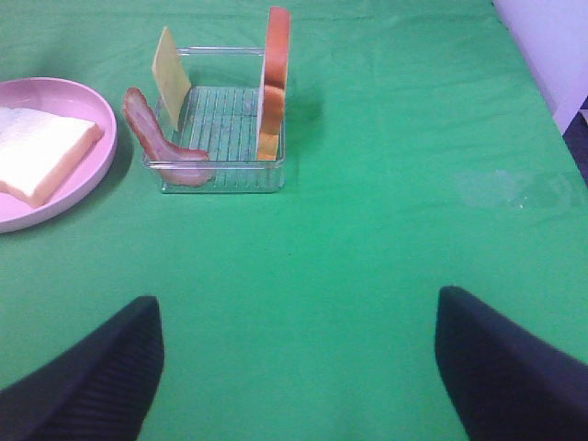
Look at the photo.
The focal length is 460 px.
Input: Scanning sideways across the image, starting from which edge, right or left, would the bacon strip at column 138, row 112 turn up sooner? Return JSON.
Output: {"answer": "left"}
Input: A vertical line sweeps across the photo from right to left. Which does it reach last, the bread slice at column 43, row 144 or the bacon strip at column 138, row 112? Return JSON.
Output: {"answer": "the bread slice"}
